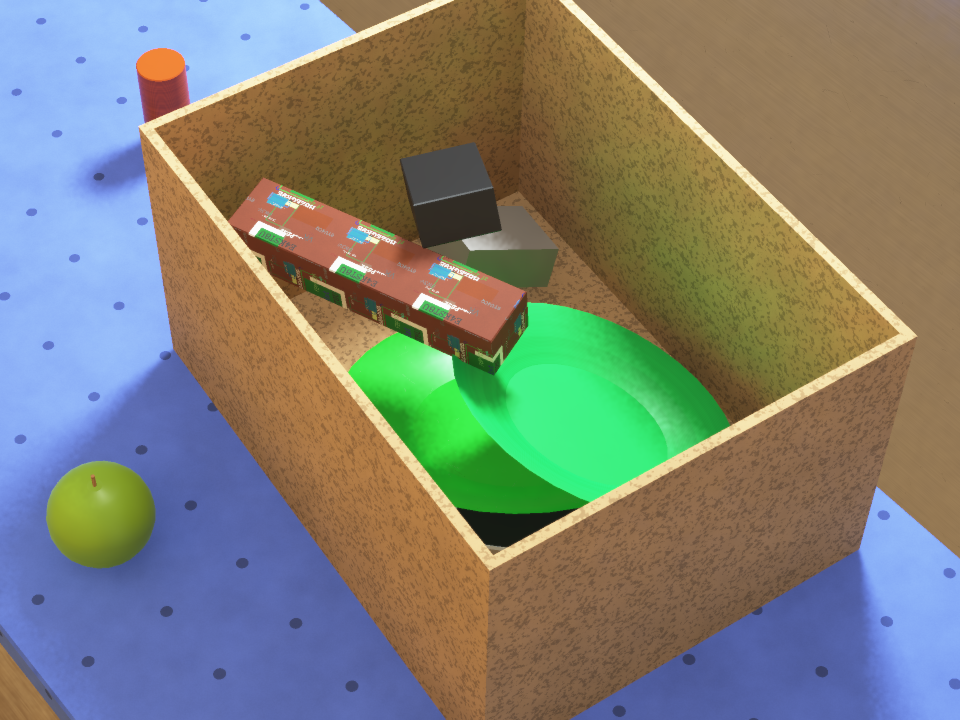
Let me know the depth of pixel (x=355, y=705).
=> Approximately 1.31 m.
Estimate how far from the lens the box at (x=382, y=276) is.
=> Around 1.31 m.
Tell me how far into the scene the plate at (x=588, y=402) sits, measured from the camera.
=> Maybe 1.36 m.
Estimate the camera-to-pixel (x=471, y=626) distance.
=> 1.18 m or so.
